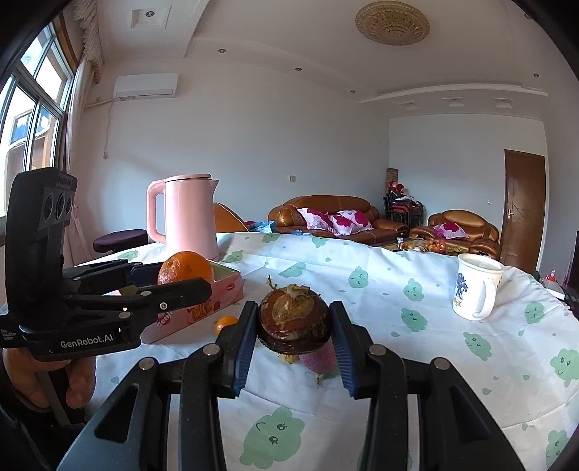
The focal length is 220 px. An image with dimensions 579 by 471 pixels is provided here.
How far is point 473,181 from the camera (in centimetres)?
287.4

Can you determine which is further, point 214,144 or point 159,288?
point 214,144

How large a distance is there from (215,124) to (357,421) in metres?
2.948

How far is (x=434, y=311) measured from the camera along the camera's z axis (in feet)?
1.042

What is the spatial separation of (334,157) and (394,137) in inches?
74.09

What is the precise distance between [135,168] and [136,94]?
91.5 cm

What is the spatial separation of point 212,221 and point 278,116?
2874 mm

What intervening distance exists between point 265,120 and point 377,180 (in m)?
2.649

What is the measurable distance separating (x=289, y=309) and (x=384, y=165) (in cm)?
495.6

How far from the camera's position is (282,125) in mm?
2832

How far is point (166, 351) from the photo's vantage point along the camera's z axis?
22.2 centimetres

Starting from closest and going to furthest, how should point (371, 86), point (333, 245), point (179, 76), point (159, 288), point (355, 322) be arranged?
1. point (159, 288)
2. point (355, 322)
3. point (333, 245)
4. point (179, 76)
5. point (371, 86)

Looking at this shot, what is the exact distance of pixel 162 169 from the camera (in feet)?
6.953

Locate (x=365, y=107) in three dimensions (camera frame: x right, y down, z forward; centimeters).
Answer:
(147.5, -285.7, 364.4)

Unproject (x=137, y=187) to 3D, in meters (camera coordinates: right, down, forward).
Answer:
(-1.753, -0.704, 2.000)

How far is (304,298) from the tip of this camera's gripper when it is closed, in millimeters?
25

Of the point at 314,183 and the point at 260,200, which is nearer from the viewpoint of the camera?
the point at 260,200

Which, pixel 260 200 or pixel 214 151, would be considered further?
pixel 260 200

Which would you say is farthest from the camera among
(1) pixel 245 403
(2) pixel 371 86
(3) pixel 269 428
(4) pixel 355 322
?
(2) pixel 371 86

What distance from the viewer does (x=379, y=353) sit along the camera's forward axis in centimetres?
7.3

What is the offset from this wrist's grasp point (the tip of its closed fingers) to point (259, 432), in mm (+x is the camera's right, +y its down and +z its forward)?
(-28, 115, 7)

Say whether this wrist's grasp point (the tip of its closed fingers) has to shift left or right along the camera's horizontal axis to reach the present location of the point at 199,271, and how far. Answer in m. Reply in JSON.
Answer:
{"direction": "left", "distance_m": 0.071}

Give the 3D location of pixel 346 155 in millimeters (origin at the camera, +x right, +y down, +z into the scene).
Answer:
(955, -1661, 3605)

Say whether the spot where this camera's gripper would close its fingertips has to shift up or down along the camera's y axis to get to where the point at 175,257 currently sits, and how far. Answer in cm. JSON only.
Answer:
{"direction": "up", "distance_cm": 3.1}

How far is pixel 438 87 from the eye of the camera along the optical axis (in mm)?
2257

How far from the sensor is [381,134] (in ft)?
13.263

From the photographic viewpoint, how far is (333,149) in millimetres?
3423
